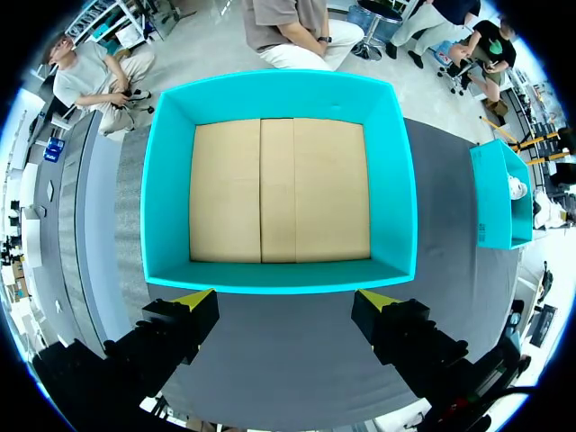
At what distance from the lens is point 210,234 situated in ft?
1.11

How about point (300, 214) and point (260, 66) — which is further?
point (260, 66)

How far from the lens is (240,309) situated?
344 mm

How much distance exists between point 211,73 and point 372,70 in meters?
1.34

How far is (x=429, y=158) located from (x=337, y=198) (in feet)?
0.91

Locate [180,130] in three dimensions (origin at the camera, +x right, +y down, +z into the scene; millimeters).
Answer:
(-195, -165, 283)

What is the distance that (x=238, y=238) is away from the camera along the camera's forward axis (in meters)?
0.34

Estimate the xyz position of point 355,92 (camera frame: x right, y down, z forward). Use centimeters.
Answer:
(11.3, -20.9, 24.4)

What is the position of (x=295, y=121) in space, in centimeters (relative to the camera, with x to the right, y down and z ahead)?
(1.8, -19.5, 34.1)

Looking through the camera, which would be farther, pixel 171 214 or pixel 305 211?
pixel 305 211

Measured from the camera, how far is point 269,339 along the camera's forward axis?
344 millimetres

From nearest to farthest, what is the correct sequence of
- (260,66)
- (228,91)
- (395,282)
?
(395,282) → (228,91) → (260,66)

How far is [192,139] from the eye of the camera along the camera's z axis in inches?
13.11

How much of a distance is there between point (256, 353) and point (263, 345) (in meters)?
0.03

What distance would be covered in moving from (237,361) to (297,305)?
21.1 centimetres

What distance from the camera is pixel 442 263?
0.35 metres

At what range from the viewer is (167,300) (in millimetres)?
342

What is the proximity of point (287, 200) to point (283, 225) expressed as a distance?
0.05 m

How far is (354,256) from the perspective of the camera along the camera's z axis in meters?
0.34

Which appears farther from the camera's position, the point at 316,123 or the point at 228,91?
the point at 316,123

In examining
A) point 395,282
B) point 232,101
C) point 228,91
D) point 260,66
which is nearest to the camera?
point 395,282

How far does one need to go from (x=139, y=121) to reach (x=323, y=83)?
5.800 ft

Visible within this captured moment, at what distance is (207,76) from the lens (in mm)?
1131
